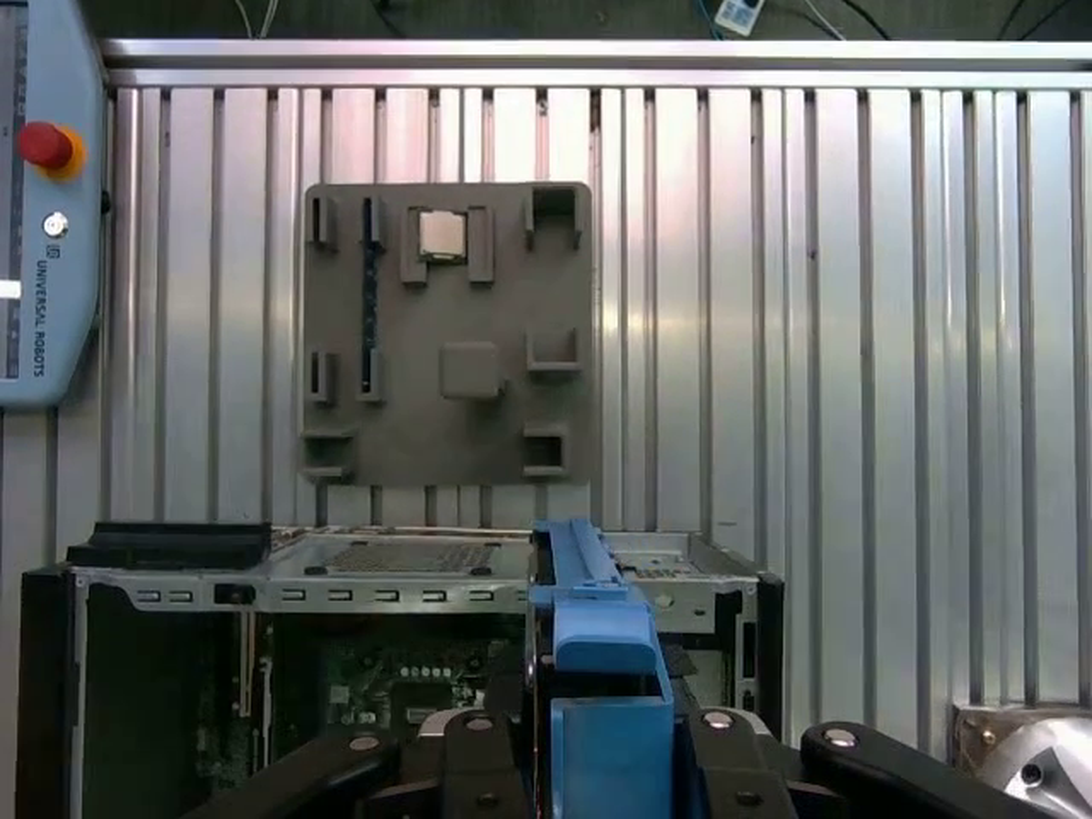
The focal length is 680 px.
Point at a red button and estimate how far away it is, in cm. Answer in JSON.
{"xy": [46, 145], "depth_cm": 44.4}
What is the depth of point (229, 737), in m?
0.466
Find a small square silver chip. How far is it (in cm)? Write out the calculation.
Location: (441, 234)
Edges: (441, 210), (441, 260)
Size in pixels = 260 - 210 = 50 px
True size ≈ 3.5 cm
Distance = focal length · true size / size in pixels = 680 · 3.5 / 50 = 47.6 cm
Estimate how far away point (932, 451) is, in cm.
49.6
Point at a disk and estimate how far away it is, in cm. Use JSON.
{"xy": [601, 674], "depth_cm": 12.6}
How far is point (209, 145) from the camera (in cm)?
49.8
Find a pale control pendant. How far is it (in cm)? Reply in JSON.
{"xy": [43, 255], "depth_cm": 46.1}
